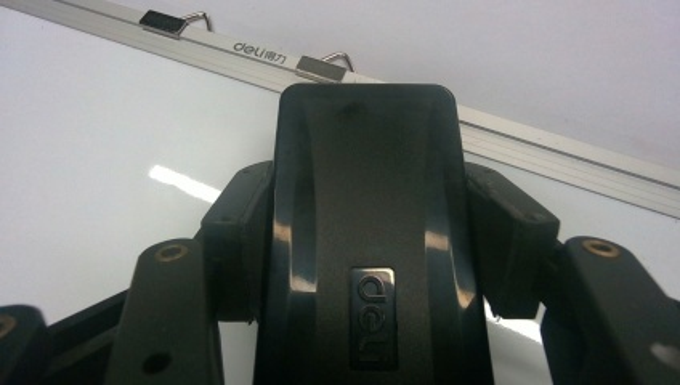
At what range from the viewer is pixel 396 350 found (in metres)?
0.07

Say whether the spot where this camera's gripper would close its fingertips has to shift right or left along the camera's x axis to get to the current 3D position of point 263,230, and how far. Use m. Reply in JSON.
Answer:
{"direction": "left", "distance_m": 0.026}

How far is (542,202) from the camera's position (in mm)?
117

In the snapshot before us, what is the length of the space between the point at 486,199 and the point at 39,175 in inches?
5.69

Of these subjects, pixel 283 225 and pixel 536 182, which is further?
pixel 536 182

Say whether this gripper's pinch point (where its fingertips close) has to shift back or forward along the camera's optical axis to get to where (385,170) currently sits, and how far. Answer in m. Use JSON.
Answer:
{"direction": "back", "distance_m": 0.031}

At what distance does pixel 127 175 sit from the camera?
0.12 m

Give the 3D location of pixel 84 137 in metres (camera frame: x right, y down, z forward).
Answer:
(-0.093, -0.020, 0.126)

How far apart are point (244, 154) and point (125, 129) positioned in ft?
0.15

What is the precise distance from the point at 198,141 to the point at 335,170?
0.223ft

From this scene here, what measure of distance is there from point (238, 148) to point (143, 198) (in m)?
0.04

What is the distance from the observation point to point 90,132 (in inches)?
5.00

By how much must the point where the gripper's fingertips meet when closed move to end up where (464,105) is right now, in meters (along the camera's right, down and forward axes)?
(0.042, -0.042, 0.029)

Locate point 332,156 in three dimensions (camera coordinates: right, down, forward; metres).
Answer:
(-0.002, -0.008, 0.082)

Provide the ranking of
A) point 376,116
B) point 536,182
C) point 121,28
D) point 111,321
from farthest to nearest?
point 121,28 → point 536,182 → point 376,116 → point 111,321

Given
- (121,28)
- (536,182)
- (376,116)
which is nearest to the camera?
(376,116)

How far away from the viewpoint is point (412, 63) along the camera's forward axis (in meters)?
0.15

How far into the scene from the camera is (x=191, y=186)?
119mm

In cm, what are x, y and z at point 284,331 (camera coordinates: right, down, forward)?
(-1.1, 2.8, 7.0)

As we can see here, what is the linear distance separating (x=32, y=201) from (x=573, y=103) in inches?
8.08

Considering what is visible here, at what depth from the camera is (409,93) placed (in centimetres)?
8.6

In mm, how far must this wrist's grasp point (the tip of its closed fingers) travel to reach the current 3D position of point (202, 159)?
61

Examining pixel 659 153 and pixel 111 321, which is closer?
pixel 111 321

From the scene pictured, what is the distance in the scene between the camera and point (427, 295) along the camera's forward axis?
0.235 ft

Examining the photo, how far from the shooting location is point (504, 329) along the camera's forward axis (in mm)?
99

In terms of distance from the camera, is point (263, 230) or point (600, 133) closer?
point (263, 230)

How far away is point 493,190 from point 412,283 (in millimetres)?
28
